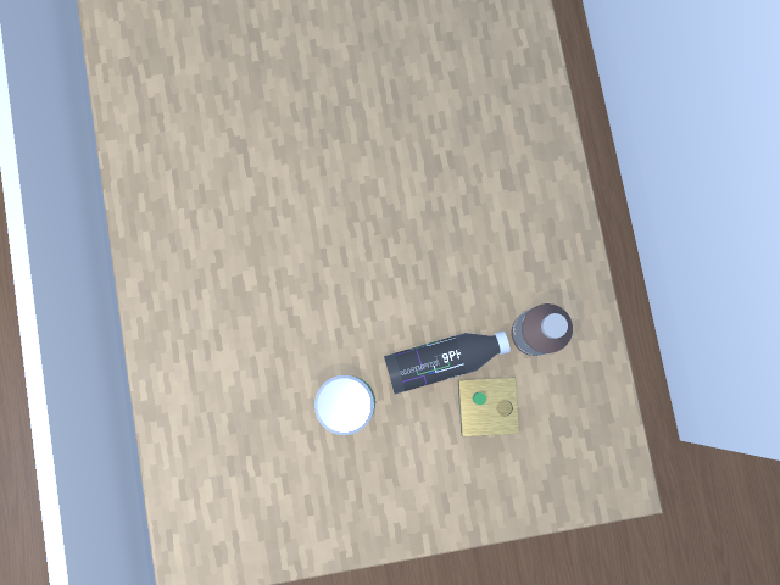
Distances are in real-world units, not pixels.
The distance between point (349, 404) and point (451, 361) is 15 centimetres.
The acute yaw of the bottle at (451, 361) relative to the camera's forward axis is 75°.
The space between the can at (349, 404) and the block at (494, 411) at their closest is 11 centimetres.
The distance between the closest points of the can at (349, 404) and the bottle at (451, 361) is 3 centimetres.
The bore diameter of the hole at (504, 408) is 2 centimetres.
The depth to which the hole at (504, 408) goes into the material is 1 centimetre.
